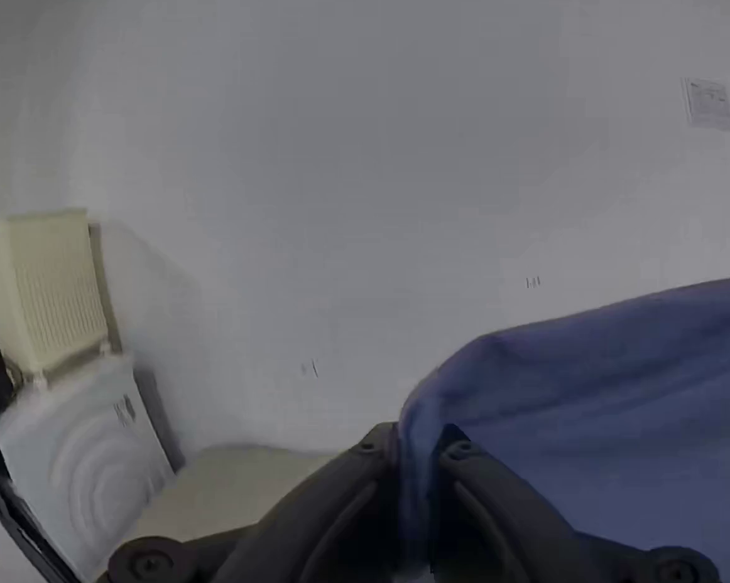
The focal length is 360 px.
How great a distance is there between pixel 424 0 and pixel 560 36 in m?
0.38

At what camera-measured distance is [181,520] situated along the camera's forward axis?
732mm

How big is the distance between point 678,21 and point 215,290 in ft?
5.44

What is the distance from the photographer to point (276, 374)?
104.4cm

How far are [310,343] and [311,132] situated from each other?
57.5 cm

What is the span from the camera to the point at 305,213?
92.2cm

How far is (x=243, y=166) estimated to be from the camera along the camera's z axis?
0.92 metres

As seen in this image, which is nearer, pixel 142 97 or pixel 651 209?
pixel 651 209

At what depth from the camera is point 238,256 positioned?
3.230 feet

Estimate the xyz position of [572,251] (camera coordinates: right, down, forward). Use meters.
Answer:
(0.535, -0.102, 0.812)

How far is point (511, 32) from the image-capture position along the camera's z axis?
2.322 feet

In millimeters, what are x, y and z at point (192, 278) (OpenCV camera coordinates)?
(-534, -35, 1030)

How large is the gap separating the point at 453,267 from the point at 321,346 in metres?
0.42

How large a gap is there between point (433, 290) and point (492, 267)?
164 mm

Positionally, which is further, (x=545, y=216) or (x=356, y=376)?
(x=356, y=376)

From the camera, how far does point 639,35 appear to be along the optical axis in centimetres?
61.6

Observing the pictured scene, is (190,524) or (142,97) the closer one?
(190,524)

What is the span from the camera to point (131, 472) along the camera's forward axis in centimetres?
88.6

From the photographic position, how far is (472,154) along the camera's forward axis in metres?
0.81

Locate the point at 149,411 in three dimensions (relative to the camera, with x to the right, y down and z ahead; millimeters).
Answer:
(-849, 464, 1196)

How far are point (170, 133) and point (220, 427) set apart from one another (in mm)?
969
